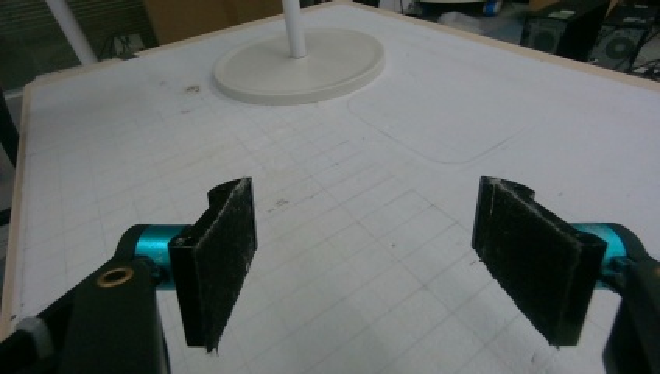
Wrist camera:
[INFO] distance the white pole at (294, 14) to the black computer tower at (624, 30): 144.8 cm.
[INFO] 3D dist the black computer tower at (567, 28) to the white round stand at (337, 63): 130.1 cm.
